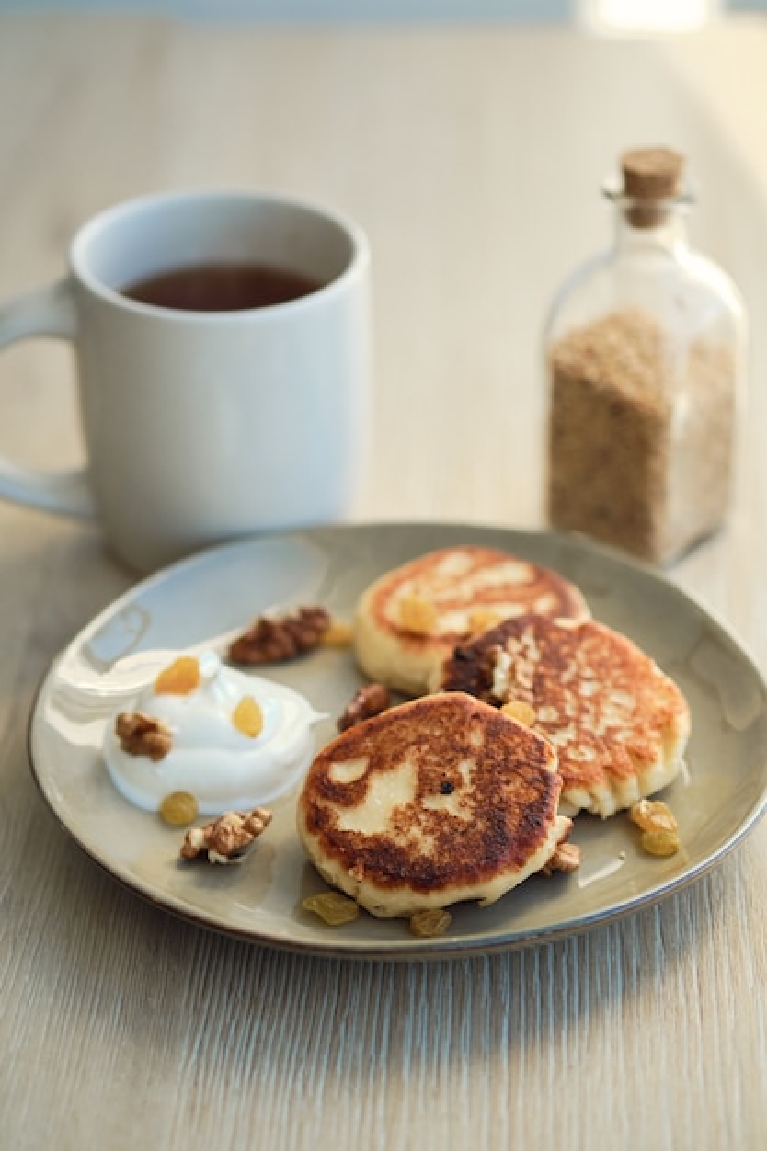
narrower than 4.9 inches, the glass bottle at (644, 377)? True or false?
True
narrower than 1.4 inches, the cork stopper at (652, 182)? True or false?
True
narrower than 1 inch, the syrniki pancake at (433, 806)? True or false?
False
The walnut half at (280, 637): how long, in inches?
Roughly 1.2 inches.
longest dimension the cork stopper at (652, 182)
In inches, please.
Around 1.0 inches, longest side.
